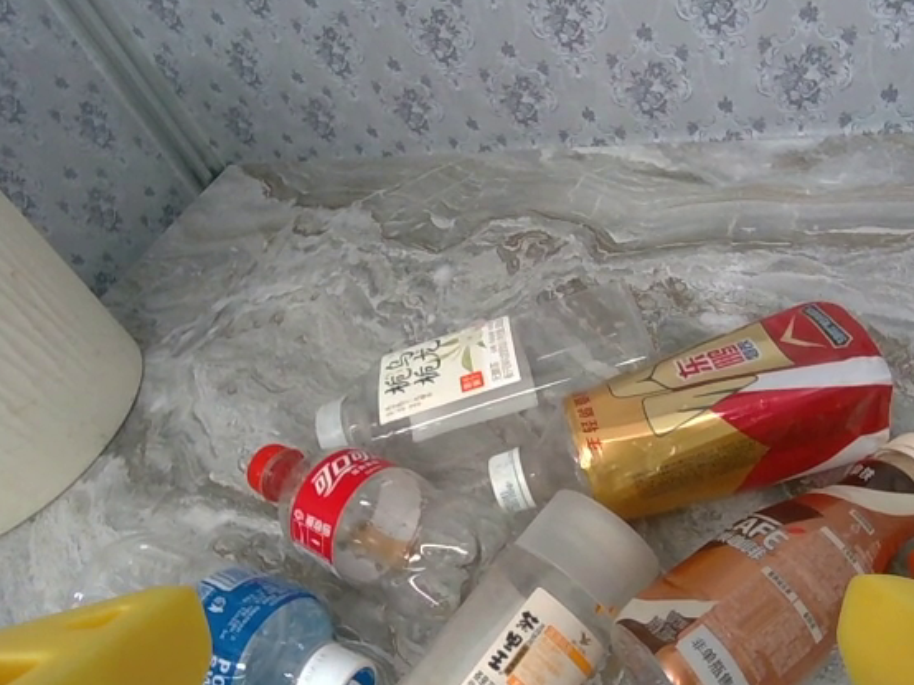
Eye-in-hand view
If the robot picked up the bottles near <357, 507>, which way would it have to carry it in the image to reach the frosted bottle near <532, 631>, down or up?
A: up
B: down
B: down
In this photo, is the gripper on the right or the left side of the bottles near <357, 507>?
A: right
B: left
A: right
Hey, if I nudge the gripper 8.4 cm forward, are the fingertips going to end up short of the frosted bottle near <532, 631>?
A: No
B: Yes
B: Yes
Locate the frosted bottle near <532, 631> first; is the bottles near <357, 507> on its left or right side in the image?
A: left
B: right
A: left
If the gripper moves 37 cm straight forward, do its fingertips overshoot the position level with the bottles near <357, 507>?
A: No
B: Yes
B: Yes
